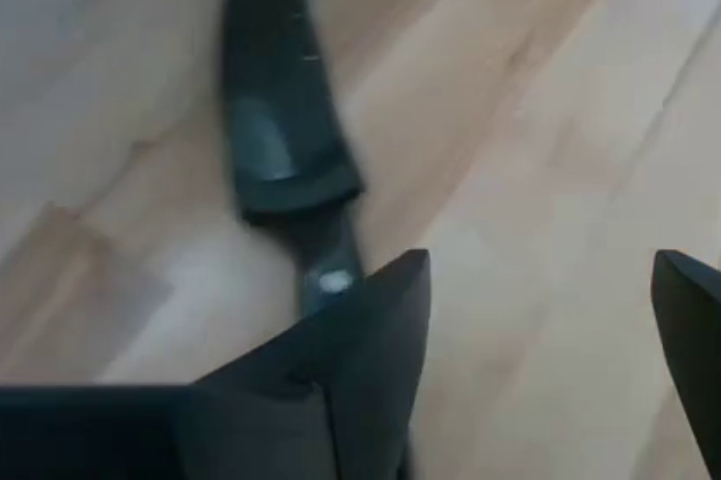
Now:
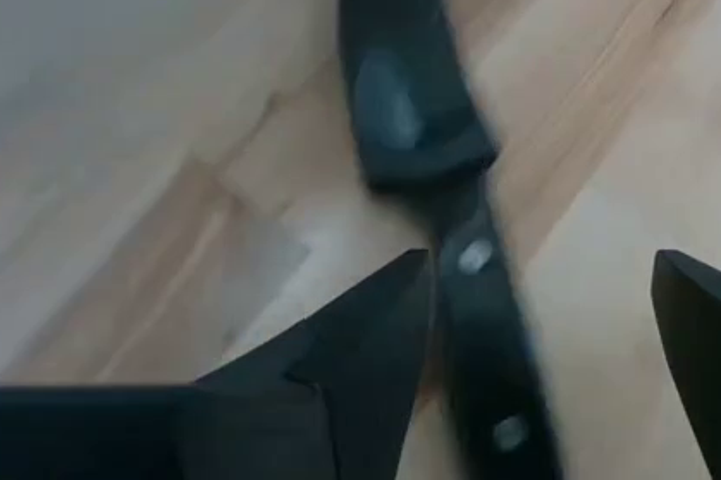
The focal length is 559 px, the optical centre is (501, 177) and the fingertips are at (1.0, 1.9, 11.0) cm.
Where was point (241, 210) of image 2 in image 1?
[106, 252]
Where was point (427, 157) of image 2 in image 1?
[299, 189]
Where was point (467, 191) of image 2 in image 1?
[333, 222]
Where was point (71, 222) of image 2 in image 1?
out of view
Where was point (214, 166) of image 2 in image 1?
[75, 210]
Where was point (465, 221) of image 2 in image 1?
[331, 250]
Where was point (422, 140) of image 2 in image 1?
[294, 173]
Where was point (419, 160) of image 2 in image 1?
[291, 193]
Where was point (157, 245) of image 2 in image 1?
[14, 289]
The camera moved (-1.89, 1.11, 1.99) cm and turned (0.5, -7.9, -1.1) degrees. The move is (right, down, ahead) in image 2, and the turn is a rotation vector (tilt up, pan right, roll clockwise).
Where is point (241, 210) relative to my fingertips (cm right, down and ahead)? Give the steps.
Same point in image 1: (106, 252)
Lens distortion: small
Corrected for the turn = (106, 252) rotated by (-0.5, 7.9, 1.1) degrees = (210, 244)
Disparity in y = 244 - 210 = 34 px
Pixels from centre = 244 - 177 = 67 px
Depth = (focal length * move down - pixels from centre * move ahead) / disparity = (559 * 1.11 - 67 * 1.99) / 34 = (620.49 - 133.33) / 34 = 487.16 / 34 = 14.3 cm
Right of the camera = (x - centre x) * depth / focal length = (241 - 501) * 14.3 / 559 = -6.7 cm
Down from the camera = (y - centre y) * depth / focal length = (210 - 177) * 14.3 / 559 = 0.8 cm
From the fingertips = (right, down, depth) - fingertips = (-6.7, 0.8, 14.3) - (1.0, 1.9, 11.0) = (-7.7, -1.1, 3.3) cm
Between the fingers? no
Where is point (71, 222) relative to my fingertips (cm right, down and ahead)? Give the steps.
Same point in image 1: out of view, so can't triangulate
Estimated depth ≈ 13.1 cm
Right of the camera = (x - centre x) * depth / focal length = (71 - 501) * 13.1 / 559 = -10.1 cm
Down from the camera = (y - centre y) * depth / focal length = (222 - 177) * 13.1 / 559 = 1.1 cm
From the fingertips = (right, down, depth) - fingertips = (-10.1, 1.1, 13.1) - (1.0, 1.9, 11.0) = (-11.1, -0.8, 2.1) cm
Between the fingers? no
